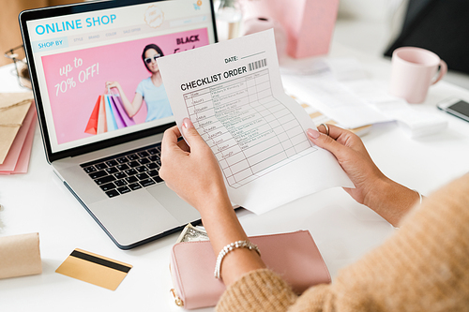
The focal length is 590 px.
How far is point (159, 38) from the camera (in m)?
0.968
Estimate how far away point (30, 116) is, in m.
1.018
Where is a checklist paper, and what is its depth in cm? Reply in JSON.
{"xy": [249, 122], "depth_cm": 81.8}
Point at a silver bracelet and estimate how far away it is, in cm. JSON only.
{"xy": [232, 248], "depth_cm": 69.0}
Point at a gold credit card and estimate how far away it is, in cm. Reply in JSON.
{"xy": [94, 269], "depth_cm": 74.1}
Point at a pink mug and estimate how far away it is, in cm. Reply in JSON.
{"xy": [415, 73], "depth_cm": 115.1}
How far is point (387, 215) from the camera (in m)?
0.838
